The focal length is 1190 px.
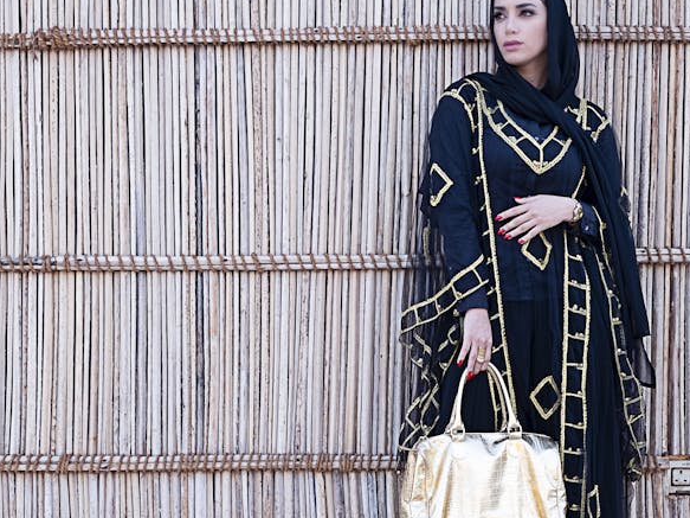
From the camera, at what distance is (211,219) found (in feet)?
10.1

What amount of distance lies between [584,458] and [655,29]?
1110 mm

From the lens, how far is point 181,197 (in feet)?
10.1

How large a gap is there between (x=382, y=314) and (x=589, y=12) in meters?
0.92

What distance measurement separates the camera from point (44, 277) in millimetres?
3047

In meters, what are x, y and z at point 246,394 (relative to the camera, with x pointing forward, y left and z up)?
(3.06, 0.25, -0.35)

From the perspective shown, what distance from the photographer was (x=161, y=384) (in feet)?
10.0

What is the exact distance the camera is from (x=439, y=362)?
9.43 ft

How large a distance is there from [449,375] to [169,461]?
0.77 metres

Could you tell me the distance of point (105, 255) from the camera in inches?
120

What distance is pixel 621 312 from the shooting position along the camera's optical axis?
2927 mm

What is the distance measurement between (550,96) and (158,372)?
120 centimetres

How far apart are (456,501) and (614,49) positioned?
125 centimetres

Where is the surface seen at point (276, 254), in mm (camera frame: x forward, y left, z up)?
(3070, 177, 12)

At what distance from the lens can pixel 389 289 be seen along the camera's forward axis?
10.1 feet

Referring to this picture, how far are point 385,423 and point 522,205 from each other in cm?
68

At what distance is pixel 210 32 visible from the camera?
305 centimetres

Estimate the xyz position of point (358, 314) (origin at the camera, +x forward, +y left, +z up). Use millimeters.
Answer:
(3076, -33, -143)
